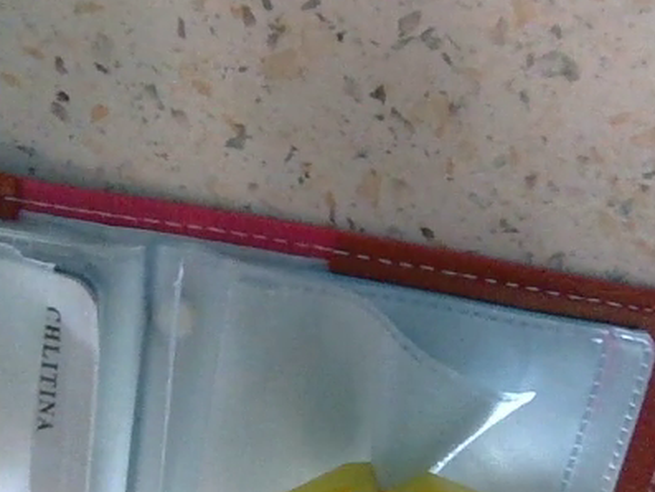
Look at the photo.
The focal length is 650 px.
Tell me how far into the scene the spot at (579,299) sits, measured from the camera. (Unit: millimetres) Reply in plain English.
Relative to the camera, the spot at (579,299) sits at a depth of 92 millimetres.

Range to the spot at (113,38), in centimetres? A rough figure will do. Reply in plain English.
The camera is separated from the spot at (113,38) by 9 centimetres.

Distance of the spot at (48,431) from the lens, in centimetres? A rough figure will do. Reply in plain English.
The spot at (48,431) sits 9 centimetres from the camera.

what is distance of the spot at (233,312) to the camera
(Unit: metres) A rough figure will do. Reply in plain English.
Along the camera's viewing axis, the spot at (233,312) is 0.09 metres out.

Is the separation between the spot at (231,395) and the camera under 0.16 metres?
yes

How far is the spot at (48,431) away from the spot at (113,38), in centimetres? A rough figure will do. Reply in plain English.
Taking depth into account, the spot at (48,431) and the spot at (113,38) are 5 centimetres apart.

